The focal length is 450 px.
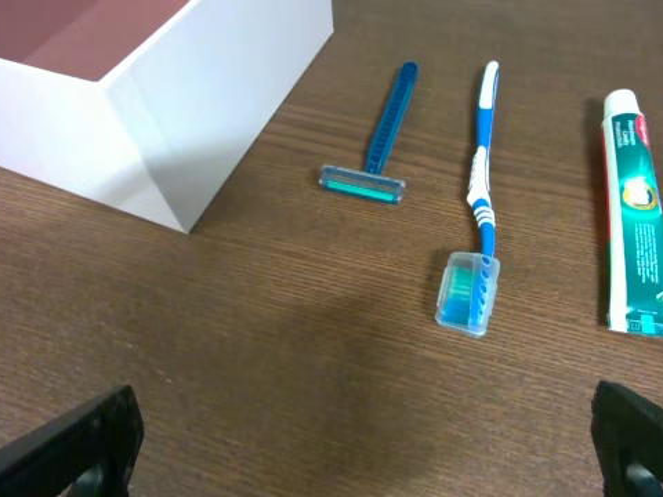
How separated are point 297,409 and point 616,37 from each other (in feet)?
1.067

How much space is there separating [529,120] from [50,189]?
28.1 centimetres

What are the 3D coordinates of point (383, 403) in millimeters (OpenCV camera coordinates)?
(21, 64, 183)

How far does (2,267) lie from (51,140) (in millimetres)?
75

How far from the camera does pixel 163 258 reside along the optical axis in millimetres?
228

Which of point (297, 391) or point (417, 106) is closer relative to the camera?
point (297, 391)

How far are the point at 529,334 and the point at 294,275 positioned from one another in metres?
0.111

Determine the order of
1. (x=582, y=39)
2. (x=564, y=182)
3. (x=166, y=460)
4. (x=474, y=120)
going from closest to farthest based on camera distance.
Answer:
1. (x=166, y=460)
2. (x=564, y=182)
3. (x=474, y=120)
4. (x=582, y=39)

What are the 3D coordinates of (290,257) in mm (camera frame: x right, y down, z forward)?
(-20, 4, 224)

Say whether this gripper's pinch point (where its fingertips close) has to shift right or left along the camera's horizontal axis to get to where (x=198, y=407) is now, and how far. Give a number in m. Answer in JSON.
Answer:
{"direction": "left", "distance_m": 0.060}

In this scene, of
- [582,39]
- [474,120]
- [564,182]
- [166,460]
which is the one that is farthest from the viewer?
[582,39]

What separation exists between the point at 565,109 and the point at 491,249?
122 millimetres

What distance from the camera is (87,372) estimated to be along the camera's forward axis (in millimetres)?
200

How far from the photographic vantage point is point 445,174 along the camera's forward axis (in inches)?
9.66

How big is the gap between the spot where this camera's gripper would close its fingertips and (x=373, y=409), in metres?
0.093

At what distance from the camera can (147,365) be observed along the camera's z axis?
0.199 meters

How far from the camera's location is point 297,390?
0.619 ft

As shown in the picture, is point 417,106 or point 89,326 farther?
point 417,106

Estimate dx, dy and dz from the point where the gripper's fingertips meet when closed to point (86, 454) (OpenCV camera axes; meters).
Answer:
(-0.047, 0.001, -0.015)

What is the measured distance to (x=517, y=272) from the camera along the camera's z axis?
21.0cm

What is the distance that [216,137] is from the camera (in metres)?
0.230

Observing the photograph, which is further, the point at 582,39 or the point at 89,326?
the point at 582,39

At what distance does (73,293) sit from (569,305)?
0.234 metres

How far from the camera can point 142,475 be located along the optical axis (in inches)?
6.92

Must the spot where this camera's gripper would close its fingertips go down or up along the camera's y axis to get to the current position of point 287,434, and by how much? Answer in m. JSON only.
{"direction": "down", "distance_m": 0.040}

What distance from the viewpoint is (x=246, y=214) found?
24.0 centimetres

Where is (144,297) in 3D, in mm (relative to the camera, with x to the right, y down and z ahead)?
(-89, 23, 218)
